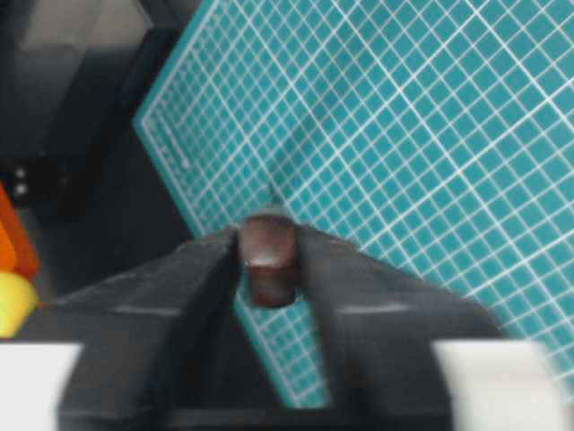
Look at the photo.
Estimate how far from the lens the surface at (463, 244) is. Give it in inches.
The image puts the surface at (463, 244) at a depth of 12 in.
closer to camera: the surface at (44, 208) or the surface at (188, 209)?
The surface at (44, 208) and the surface at (188, 209) differ in depth, and the closer of them is the surface at (188, 209).
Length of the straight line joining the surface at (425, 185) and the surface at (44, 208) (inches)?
The direct distance between the surface at (425, 185) and the surface at (44, 208) works out to 16 in.
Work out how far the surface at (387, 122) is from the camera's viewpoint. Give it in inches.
The surface at (387, 122) is at a depth of 13 in.
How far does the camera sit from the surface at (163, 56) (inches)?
From where the picture was taken, the surface at (163, 56) is about 18 in away.
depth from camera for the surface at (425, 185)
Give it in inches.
From where the picture was taken, the surface at (425, 185) is about 12 in away.
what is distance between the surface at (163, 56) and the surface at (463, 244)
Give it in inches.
distance from the surface at (163, 56) to the surface at (463, 244) is roughly 11 in
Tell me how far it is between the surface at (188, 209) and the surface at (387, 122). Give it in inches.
The straight-line distance between the surface at (188, 209) and the surface at (387, 122) is 7 in.
